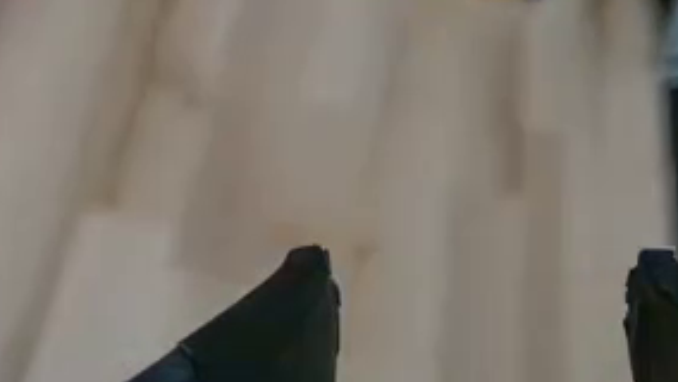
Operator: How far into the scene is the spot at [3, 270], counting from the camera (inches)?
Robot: 14.1in
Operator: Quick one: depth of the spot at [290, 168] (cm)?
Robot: 40.9cm
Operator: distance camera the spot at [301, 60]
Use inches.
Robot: 17.3in
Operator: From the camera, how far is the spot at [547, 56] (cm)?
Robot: 48.2cm
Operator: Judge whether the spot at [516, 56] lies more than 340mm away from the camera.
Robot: yes
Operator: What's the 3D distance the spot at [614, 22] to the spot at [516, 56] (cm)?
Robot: 8.8cm
